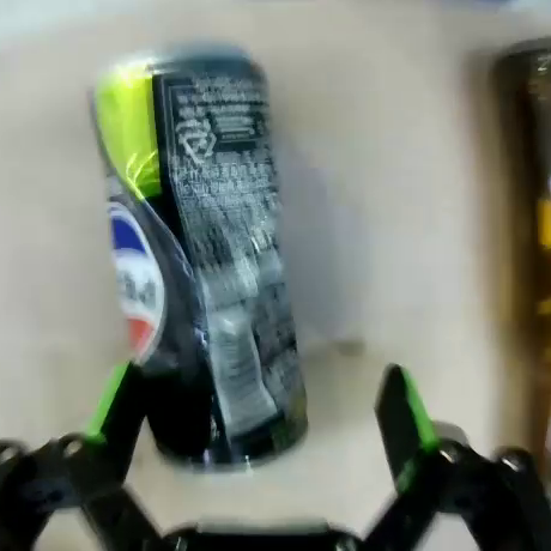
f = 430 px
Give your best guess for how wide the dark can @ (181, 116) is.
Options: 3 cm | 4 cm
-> 4 cm
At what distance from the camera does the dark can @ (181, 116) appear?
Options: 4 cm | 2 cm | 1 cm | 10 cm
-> 10 cm
